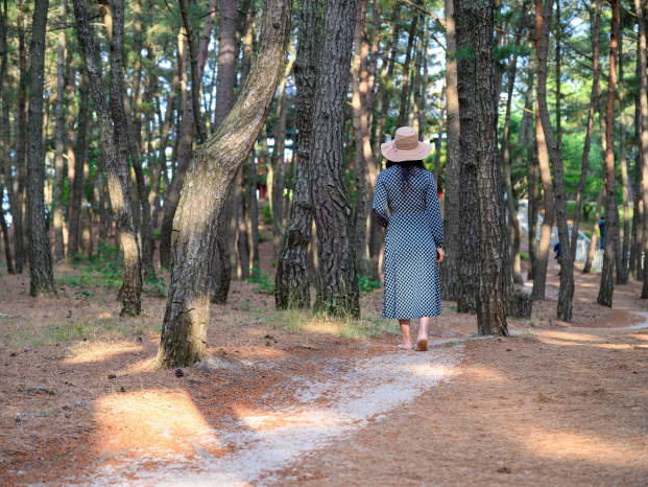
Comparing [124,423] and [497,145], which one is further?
[497,145]

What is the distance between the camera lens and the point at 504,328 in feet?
22.3

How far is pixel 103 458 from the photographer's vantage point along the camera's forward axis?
328cm

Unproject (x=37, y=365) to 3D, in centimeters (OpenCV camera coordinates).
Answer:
(-268, 114, 541)

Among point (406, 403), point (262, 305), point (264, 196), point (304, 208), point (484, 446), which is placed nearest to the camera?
point (484, 446)

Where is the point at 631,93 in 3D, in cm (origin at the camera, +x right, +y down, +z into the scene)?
(1044, -508, 1997)

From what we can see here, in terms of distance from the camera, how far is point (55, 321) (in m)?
8.90

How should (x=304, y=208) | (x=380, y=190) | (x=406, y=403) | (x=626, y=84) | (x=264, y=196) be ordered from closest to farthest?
(x=406, y=403) < (x=380, y=190) < (x=304, y=208) < (x=626, y=84) < (x=264, y=196)

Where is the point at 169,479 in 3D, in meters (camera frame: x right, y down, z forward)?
(-0.80, 1.21, 2.99)

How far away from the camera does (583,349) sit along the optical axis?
6.07 m

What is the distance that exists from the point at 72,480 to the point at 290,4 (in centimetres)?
465

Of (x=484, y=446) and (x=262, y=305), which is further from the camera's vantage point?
(x=262, y=305)

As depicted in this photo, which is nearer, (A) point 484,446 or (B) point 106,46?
(A) point 484,446

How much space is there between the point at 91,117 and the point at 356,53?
14470 mm

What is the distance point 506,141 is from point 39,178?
1503 cm

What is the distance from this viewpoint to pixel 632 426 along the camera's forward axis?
11.6ft

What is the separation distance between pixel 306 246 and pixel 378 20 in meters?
11.0

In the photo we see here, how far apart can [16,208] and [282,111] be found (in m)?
9.27

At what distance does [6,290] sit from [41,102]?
4.45 m

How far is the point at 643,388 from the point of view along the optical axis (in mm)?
4383

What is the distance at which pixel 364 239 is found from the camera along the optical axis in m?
17.5

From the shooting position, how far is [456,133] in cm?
1222

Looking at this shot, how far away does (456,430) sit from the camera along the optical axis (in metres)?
3.71
